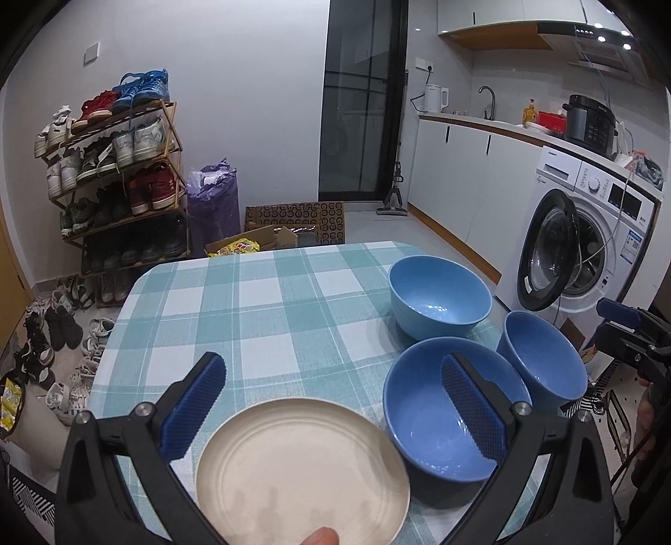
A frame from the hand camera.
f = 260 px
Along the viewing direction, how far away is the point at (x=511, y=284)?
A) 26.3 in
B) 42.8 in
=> B) 42.8 in
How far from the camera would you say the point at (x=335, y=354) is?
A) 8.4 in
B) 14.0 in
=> B) 14.0 in
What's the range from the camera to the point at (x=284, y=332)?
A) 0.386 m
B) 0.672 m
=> A) 0.386 m
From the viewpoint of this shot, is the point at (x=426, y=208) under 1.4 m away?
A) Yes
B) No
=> B) No
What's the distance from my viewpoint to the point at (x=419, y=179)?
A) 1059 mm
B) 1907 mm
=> B) 1907 mm
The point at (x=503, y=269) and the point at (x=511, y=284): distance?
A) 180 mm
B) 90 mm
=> A) 180 mm
